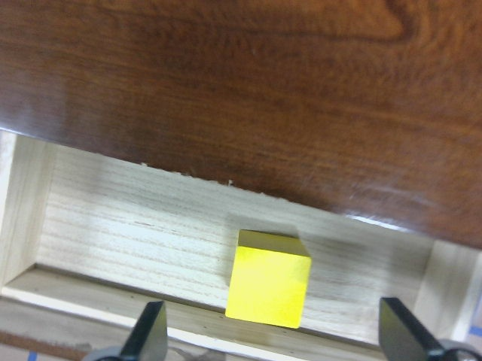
(1) how much further forward from the jaw tips to the block
Use cm. Answer in JSON.
Solution: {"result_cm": 7.7}
